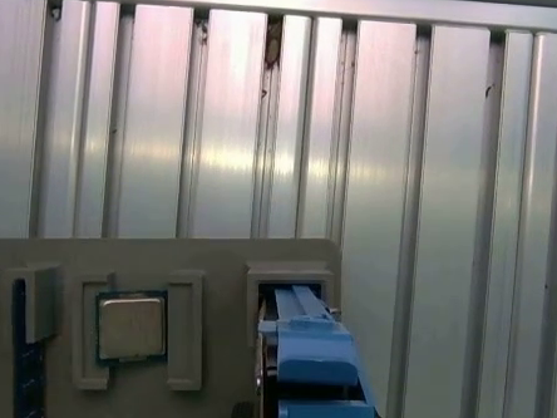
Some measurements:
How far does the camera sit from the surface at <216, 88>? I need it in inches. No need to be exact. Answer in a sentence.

The estimated depth of the surface at <216, 88> from the camera is 11 inches.

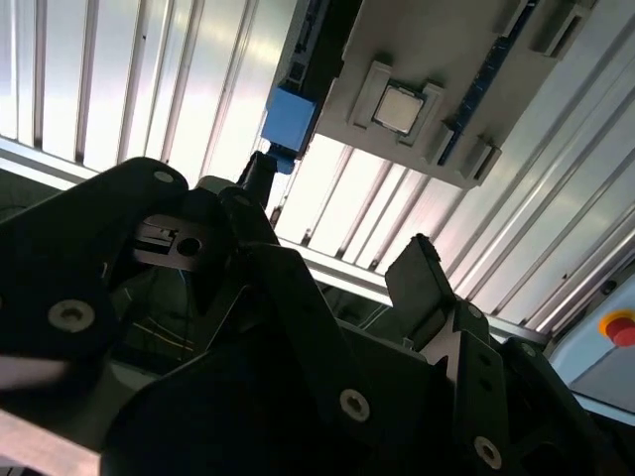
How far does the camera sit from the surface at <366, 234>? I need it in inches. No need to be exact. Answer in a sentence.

The estimated depth of the surface at <366, 234> from the camera is 16 inches.

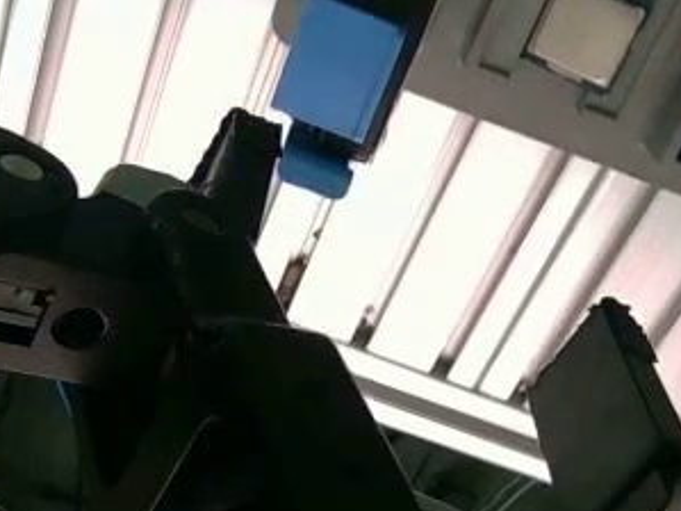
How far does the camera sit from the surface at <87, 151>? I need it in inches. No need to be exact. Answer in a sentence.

The estimated depth of the surface at <87, 151> from the camera is 15 inches.

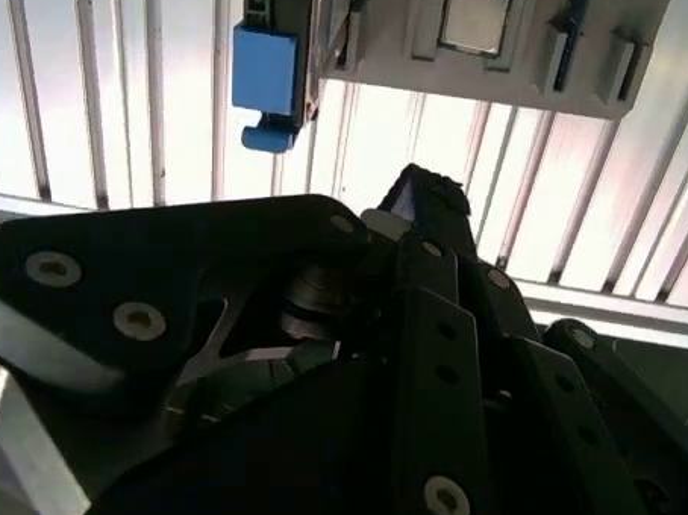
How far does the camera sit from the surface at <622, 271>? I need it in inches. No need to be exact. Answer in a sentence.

The estimated depth of the surface at <622, 271> from the camera is 16 inches.

